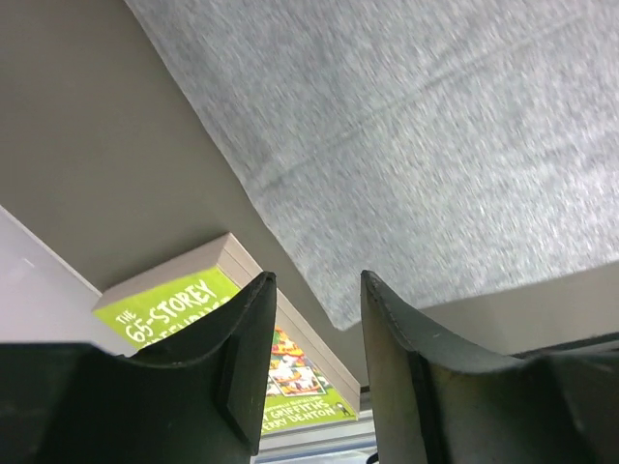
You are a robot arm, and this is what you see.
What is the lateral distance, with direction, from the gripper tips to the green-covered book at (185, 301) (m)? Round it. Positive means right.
-0.09

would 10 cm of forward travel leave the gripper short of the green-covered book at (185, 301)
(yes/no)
no

